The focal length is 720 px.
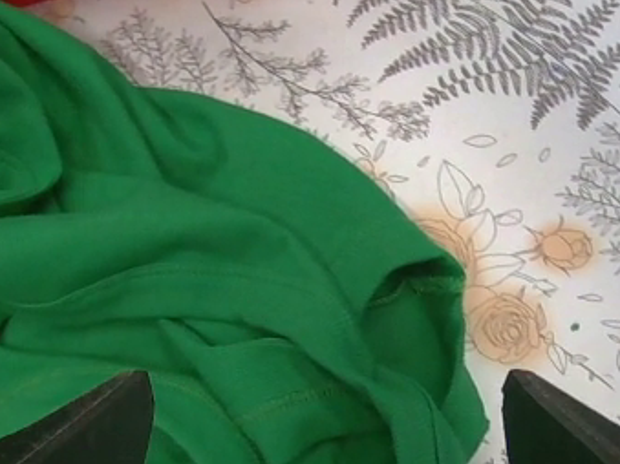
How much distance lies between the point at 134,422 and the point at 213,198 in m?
0.161

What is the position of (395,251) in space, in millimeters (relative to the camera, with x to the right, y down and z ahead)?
(31, 7, 259)

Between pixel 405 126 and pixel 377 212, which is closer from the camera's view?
pixel 377 212

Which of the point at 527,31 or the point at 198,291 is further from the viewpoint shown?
the point at 527,31

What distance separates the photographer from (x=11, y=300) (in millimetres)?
267

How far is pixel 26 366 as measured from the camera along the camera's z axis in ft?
0.932

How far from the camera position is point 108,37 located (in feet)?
1.130

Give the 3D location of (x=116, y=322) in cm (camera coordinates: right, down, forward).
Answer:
(-7.7, 3.6, 28.4)

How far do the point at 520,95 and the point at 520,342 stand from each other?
0.334 ft

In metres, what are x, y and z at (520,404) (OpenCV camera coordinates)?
(0.040, 0.033, 0.132)

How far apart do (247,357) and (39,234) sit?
0.281 ft

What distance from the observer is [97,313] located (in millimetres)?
277

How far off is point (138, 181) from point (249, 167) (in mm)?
44

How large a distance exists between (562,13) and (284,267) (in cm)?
15.9

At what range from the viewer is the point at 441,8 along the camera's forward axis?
0.316 meters

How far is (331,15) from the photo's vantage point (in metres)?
0.325

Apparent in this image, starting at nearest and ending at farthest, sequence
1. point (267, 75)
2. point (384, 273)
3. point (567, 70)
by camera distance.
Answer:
point (384, 273) < point (567, 70) < point (267, 75)

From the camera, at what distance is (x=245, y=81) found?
1.066ft

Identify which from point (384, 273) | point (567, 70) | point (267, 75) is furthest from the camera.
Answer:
point (267, 75)

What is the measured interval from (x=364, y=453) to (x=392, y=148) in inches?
4.93

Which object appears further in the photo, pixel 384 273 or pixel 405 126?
pixel 405 126

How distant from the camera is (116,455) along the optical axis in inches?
4.87

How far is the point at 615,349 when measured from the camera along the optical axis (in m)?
0.265
